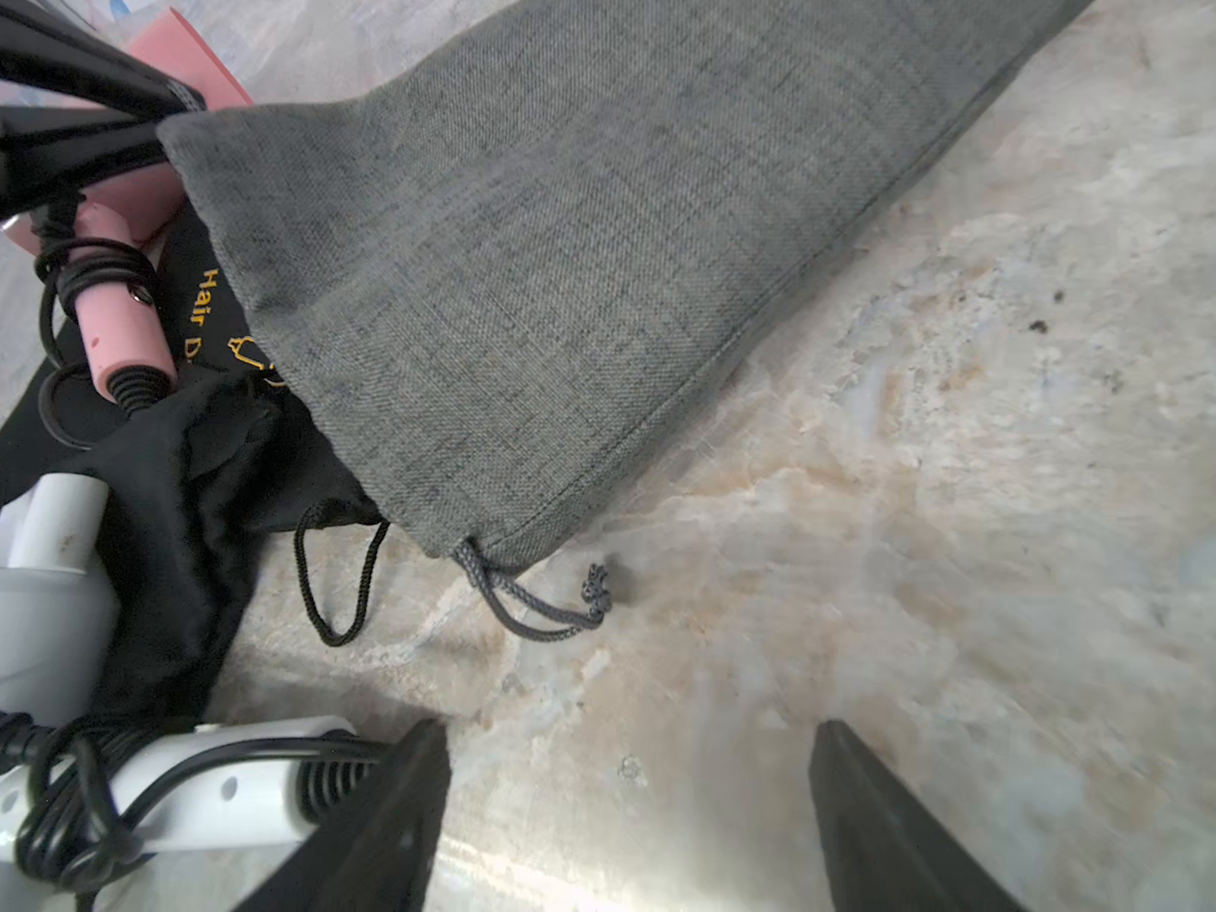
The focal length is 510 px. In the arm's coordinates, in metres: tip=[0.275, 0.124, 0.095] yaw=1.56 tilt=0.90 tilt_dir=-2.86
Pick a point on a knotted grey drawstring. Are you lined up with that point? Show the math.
Knotted grey drawstring: pixel (487, 581)
Going straight down, the gripper lands at: (727, 716)
Error right in the picture ≈ -0.056 m
Error up in the picture ≈ 0.035 m
Picture right, in the arm's axes = (cos(yaw), sin(yaw)) = (cos(1.56), sin(1.56)) = (0.011, 1.000)
Picture up, in the arm's axes = (-sin(yaw), cos(yaw)) = (-1.000, 0.011)
Move = error right × picture right + error up × picture up = -0.056 × (0.011, 1.000) + 0.035 × (-1.000, 0.011) = (-0.036, -0.056) m
Target = tip + move = (0.275, 0.124) + (-0.036, -0.056) = (0.239, 0.068) m
Distance to move = √((-0.036)² + (-0.056)²) = 0.067 m
Lined up (within 0.02 m)? 0.067 ≥ 0.02, so no
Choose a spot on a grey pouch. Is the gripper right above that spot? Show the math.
Grey pouch: pixel (517, 242)
Going straight down, the gripper lands at: (727, 716)
Error right in the picture ≈ -0.041 m
Error up in the picture ≈ 0.128 m
Picture right, in the arm's axes = (cos(yaw), sin(yaw)) = (cos(1.56), sin(1.56)) = (0.011, 1.000)
Picture up, in the arm's axes = (-sin(yaw), cos(yaw)) = (-1.000, 0.011)
Move = error right × picture right + error up × picture up = -0.041 × (0.011, 1.000) + 0.128 × (-1.000, 0.011) = (-0.128, -0.040) m
Target = tip + move = (0.275, 0.124) + (-0.128, -0.040) = (0.147, 0.084) m
Distance to move = √((-0.128)² + (-0.040)²) = 0.134 m
Lined up (within 0.02 m)? 0.134 ≥ 0.02, so no
